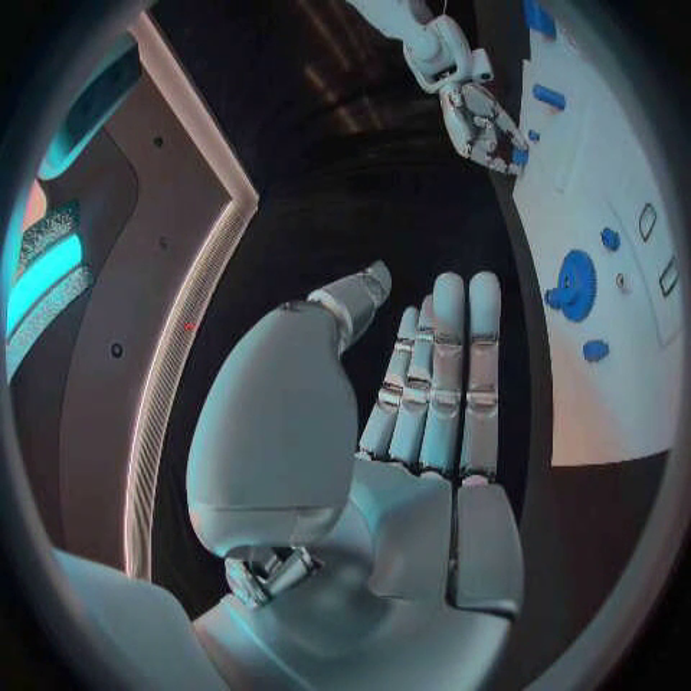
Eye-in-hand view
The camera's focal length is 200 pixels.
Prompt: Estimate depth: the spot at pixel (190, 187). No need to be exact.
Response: 974 mm.

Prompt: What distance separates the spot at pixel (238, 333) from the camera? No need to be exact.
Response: 905 mm.

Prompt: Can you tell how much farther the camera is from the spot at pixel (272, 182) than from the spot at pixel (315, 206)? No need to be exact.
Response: 354 mm.

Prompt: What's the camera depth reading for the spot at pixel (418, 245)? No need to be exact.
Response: 697 mm.

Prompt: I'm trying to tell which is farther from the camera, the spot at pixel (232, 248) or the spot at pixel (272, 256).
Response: The spot at pixel (232, 248).

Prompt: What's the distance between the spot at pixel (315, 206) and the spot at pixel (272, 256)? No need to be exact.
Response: 350 mm.

